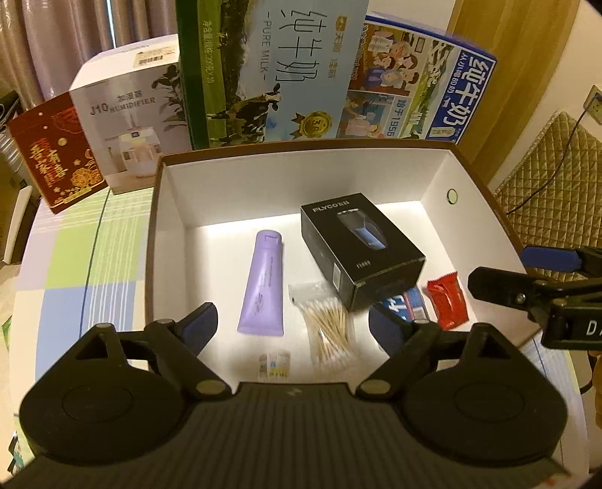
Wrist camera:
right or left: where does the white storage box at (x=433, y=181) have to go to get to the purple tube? left
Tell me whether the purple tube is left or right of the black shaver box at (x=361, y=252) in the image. left
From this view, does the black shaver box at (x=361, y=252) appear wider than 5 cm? yes
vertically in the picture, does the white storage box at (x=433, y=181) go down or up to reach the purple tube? down
